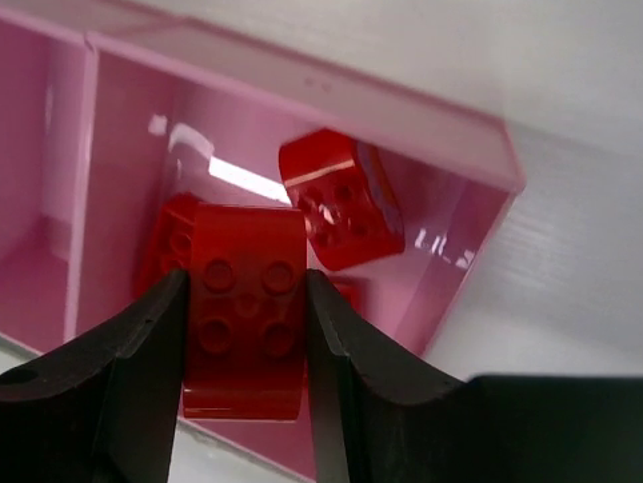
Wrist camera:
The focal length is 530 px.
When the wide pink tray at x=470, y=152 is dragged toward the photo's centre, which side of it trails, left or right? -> right
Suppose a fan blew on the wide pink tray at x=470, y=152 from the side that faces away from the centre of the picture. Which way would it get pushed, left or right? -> left
